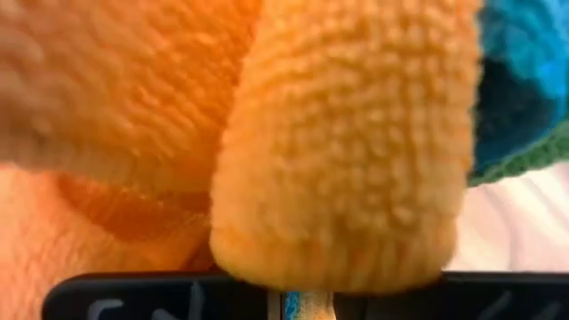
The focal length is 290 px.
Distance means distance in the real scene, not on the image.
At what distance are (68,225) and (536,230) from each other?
270 mm

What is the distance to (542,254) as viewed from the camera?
19.8 centimetres

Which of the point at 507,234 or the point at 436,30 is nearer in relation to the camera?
the point at 436,30

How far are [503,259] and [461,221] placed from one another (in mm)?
36

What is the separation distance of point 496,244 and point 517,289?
0.211 metres

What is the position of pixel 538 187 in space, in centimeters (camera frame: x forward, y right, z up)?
(20.2, 18.1, -1.8)

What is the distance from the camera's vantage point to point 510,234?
0.202 meters

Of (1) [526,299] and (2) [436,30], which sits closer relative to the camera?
(1) [526,299]

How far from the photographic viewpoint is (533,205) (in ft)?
0.661

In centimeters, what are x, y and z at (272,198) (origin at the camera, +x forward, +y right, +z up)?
(6.0, -0.2, -0.8)

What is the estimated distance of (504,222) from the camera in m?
0.204

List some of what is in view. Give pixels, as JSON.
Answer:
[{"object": "orange towel", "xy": [347, 151]}, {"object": "blue towel", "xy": [524, 53]}, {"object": "green towel", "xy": [524, 155]}]

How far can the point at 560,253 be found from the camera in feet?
0.643

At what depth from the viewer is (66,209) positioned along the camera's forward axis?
3.47 inches

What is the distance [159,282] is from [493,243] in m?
0.241

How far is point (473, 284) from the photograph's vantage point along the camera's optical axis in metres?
0.037

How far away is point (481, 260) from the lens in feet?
0.668
